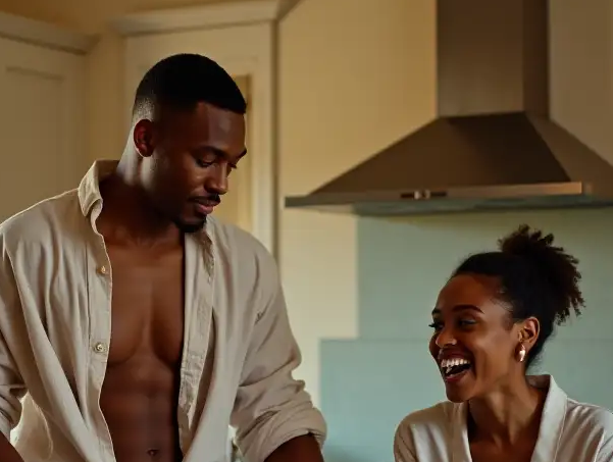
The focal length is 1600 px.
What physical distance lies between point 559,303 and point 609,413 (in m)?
0.29

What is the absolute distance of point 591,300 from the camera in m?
4.53

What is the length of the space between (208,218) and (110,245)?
182mm

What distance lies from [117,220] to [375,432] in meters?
2.21

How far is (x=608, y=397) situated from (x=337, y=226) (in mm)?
957

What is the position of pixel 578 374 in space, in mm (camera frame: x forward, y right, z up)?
(4539, 763, -405)

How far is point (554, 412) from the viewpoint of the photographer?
103 inches

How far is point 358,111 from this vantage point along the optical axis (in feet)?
15.9

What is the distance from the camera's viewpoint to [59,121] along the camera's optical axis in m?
5.14

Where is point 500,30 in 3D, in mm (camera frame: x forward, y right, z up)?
(4474, 529, 549)

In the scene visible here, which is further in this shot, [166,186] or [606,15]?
[606,15]

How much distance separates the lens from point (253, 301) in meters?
2.83

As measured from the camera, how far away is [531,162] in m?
4.16

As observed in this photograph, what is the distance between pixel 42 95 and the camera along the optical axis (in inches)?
200

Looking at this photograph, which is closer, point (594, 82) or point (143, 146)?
point (143, 146)

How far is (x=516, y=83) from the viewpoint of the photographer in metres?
4.43

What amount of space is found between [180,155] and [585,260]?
2.21m

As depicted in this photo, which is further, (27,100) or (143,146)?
(27,100)

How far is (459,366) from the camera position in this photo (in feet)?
8.77

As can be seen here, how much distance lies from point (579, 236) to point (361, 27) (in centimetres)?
92

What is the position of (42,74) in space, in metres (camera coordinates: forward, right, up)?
(5.07, -0.84, 0.50)
